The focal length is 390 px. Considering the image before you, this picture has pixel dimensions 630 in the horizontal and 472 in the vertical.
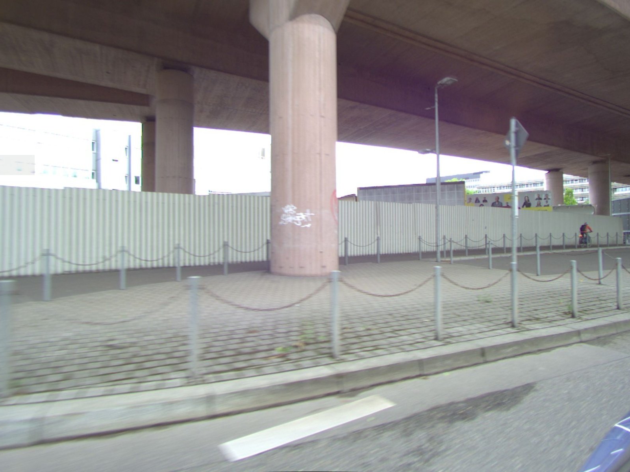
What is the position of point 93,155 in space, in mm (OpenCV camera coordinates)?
(-32073, -11281, 56433)

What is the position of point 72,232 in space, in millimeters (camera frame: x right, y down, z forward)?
(-7463, -97, 12009)

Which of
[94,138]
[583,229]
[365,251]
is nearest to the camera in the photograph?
[365,251]

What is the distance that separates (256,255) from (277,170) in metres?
5.31

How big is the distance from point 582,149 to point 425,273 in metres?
37.6

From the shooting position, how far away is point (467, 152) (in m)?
39.7

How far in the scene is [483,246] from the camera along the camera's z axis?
23583 millimetres

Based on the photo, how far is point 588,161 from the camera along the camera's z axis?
4381cm

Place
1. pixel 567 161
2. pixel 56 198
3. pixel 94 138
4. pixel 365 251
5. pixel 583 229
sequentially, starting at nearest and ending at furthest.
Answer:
pixel 56 198 → pixel 365 251 → pixel 583 229 → pixel 567 161 → pixel 94 138

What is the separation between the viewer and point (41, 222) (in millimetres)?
11585

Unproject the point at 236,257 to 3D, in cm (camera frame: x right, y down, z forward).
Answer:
(-301, 77, 1493)

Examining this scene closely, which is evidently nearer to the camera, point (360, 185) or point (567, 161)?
point (360, 185)

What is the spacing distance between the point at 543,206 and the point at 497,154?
10789 mm

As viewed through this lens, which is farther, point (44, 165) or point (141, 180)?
point (44, 165)

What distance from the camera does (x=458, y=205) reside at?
22.5 m

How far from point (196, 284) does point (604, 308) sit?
7.99 m

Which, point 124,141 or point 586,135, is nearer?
point 586,135

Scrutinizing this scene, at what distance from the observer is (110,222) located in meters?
12.6

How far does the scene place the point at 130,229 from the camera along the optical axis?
42.4 feet

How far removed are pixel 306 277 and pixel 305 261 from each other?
62 centimetres

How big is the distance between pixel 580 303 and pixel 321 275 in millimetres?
5723

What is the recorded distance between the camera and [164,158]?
20.3 meters

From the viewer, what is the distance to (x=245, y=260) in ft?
49.7
